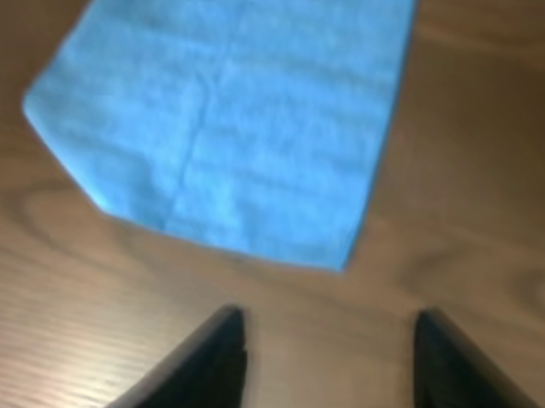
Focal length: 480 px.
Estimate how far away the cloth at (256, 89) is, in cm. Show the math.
Physical size ≈ 29.8 cm
Edge pixels: (66, 39), (388, 124)
Size in pixels = √((388 − 66)² + (124 − 39)²) = 333 px
Depth = focal length × physical size ÷ size in pixels = 480 × 29.8 ÷ 333 = 43.0 cm
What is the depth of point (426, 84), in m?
0.424
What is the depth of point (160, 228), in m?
0.386
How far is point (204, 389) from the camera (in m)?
0.064
